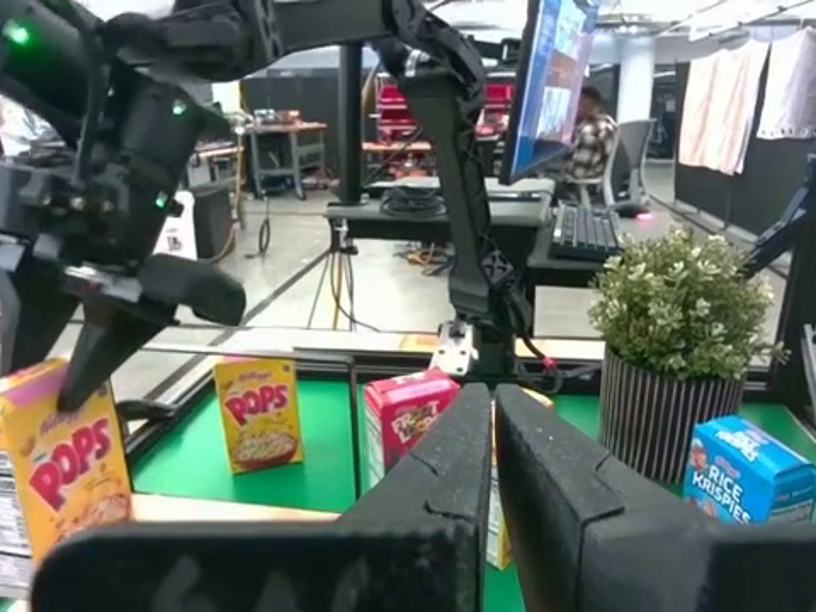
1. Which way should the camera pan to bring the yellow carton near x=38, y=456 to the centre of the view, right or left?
Left
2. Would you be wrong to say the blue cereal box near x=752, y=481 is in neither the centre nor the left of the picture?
No
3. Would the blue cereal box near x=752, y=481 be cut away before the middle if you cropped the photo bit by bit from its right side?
Yes
